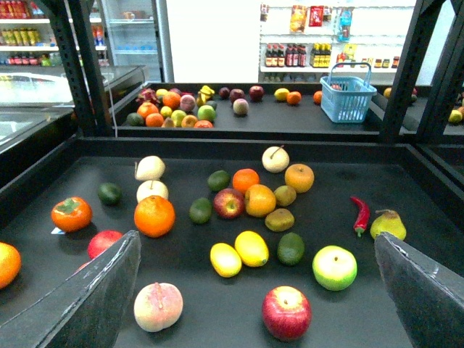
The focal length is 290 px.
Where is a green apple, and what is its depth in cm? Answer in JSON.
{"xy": [333, 267], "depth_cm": 55.4}
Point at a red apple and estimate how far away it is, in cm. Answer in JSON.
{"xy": [286, 312], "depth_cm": 47.0}
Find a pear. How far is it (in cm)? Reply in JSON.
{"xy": [389, 224], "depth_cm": 65.7}
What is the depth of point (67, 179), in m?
0.940
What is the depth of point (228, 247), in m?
0.627
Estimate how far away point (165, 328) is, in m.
0.506
